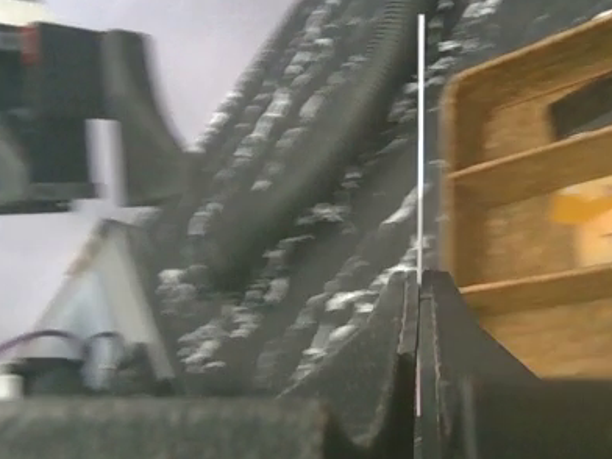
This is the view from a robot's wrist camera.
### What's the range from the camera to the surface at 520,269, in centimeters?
46

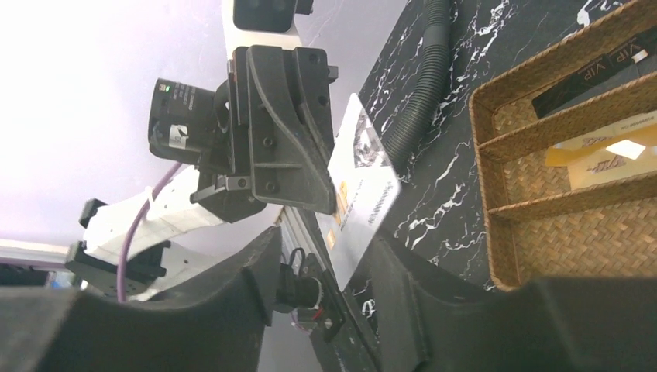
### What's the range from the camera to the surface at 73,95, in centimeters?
64

